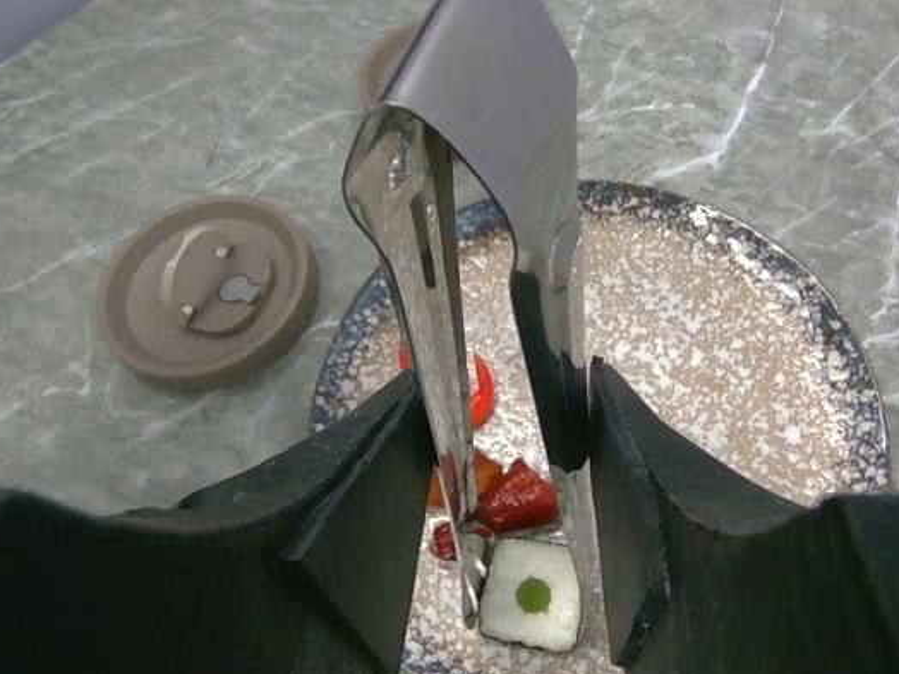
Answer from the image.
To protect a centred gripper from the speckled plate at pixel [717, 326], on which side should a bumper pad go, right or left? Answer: right
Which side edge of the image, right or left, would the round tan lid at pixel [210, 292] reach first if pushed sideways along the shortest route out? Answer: left
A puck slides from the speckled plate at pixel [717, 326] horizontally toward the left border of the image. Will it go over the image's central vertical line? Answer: yes
